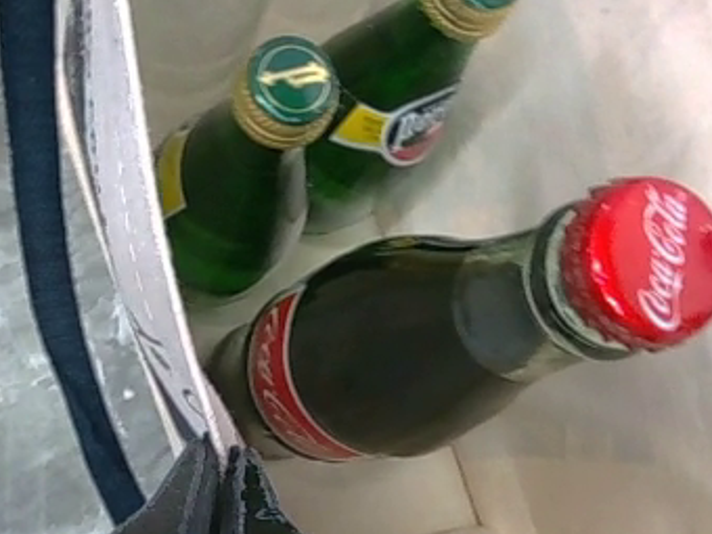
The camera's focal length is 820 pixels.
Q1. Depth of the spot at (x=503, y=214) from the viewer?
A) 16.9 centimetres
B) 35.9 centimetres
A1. B

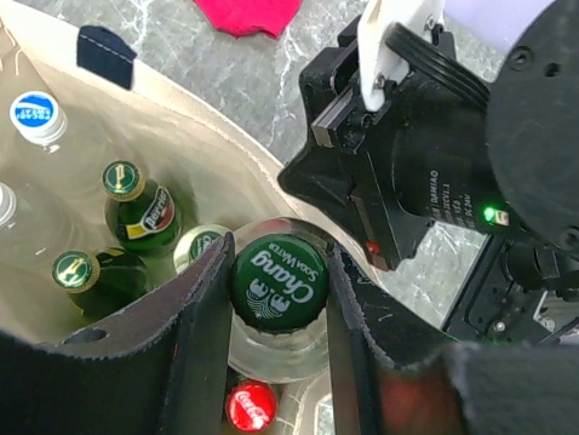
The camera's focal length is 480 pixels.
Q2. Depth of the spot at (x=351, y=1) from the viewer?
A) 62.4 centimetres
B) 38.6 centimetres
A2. A

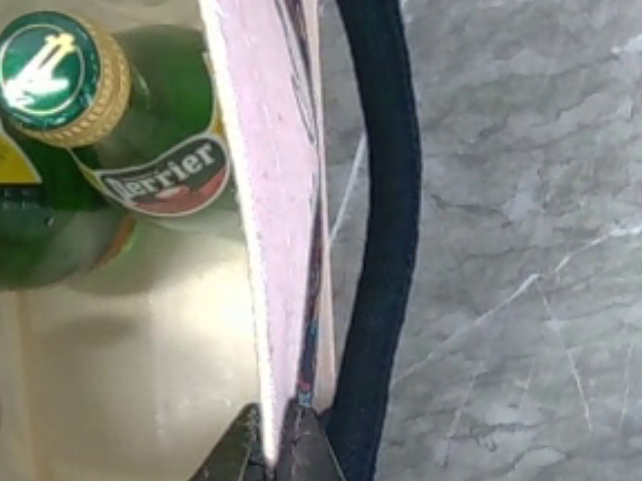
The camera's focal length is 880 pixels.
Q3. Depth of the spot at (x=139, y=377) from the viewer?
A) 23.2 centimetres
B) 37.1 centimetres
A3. B

